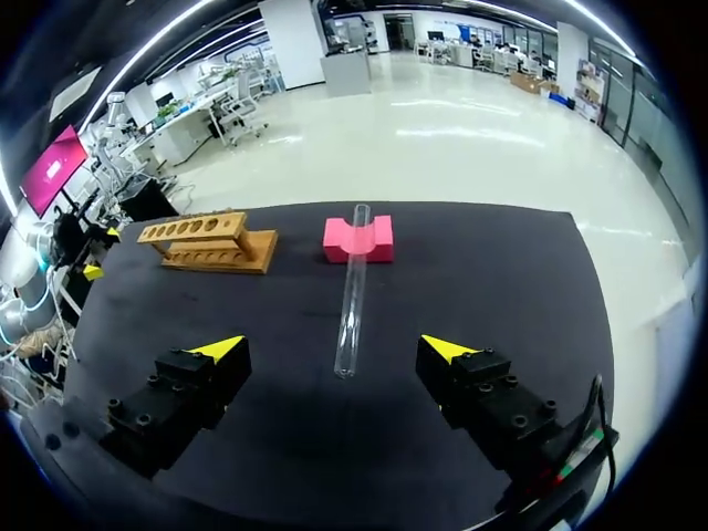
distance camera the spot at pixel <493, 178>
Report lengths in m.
1.465 m.
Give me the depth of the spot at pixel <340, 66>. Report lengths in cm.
258.8 cm.
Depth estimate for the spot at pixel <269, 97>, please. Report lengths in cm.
388.0 cm.
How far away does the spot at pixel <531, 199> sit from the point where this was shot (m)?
1.284 m.
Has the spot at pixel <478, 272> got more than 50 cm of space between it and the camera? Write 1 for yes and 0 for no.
0
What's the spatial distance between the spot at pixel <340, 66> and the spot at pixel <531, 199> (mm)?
3054 mm.
